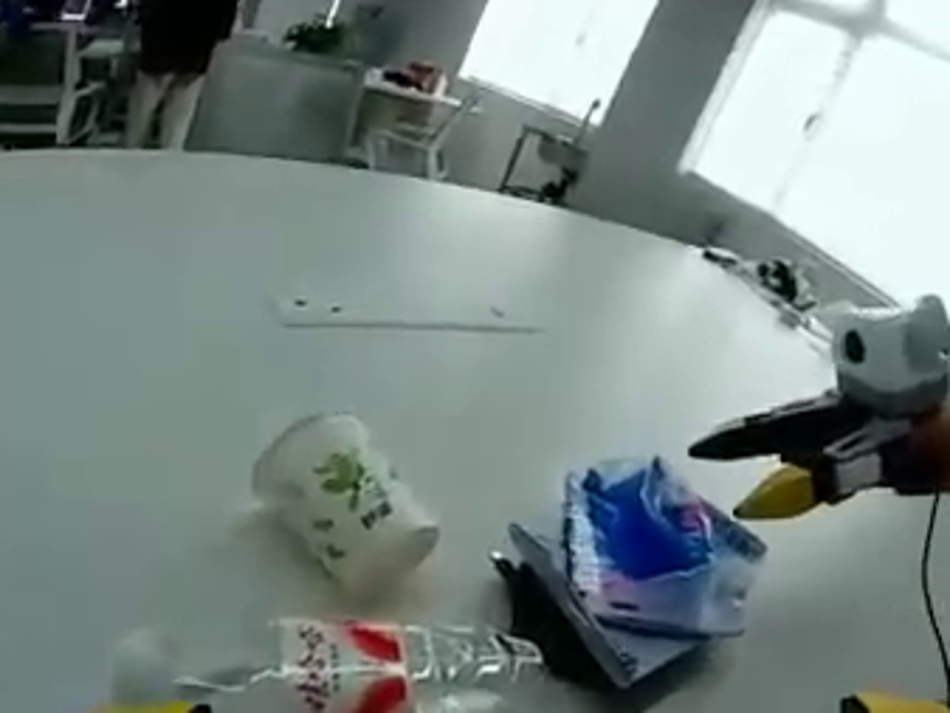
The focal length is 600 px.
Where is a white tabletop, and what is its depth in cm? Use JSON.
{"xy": [29, 342], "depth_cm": 32.3}
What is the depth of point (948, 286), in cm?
189.0
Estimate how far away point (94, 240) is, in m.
0.466
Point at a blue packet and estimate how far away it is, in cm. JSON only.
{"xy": [658, 545], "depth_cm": 33.5}
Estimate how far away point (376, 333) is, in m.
0.518
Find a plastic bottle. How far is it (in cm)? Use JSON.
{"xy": [345, 686], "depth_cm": 19.4}
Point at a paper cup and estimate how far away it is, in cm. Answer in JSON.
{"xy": [345, 500], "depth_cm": 27.1}
